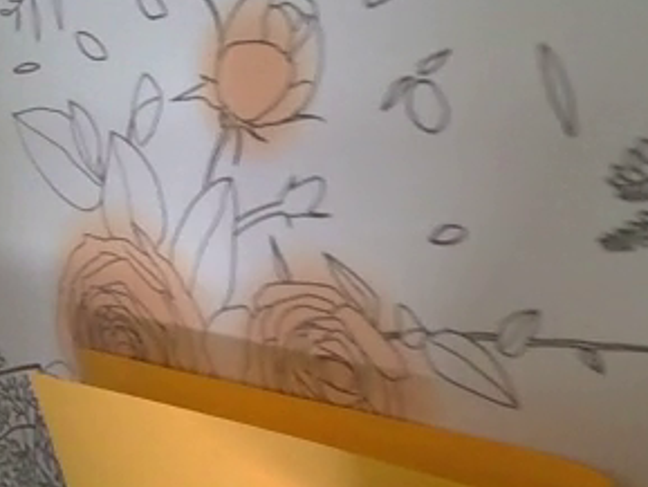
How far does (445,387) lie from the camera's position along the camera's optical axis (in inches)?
3.83

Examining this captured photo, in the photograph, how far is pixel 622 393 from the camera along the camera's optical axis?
3.29 inches

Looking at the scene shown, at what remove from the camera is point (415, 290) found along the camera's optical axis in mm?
97

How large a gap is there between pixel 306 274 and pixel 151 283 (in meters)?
0.032

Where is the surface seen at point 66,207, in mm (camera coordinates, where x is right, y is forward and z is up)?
(-42, 141, 6)

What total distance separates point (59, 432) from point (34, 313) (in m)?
0.023

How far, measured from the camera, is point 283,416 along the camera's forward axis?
11.5 cm

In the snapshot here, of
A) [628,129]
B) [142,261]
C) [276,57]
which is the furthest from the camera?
[142,261]

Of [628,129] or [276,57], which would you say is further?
[276,57]

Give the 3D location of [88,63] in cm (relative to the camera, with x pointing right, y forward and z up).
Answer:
(-3.5, 12.9, 2.7)

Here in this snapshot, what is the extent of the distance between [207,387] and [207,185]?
0.030 meters

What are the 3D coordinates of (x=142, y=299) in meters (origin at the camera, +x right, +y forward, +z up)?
(-0.028, 0.132, -0.009)

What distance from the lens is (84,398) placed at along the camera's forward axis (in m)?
0.136

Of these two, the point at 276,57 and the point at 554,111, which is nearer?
the point at 554,111

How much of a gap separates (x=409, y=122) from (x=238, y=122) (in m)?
0.026

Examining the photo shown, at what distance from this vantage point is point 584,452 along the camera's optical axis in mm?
87

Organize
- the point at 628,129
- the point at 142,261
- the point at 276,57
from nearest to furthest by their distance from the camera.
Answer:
1. the point at 628,129
2. the point at 276,57
3. the point at 142,261

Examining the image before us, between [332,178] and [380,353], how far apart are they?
2.1 centimetres

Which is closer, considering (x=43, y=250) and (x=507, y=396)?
(x=507, y=396)

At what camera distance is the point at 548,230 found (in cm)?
8.5

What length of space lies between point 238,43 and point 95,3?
0.098ft

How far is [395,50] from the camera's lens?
9.2 cm

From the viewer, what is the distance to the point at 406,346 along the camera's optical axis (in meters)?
0.100
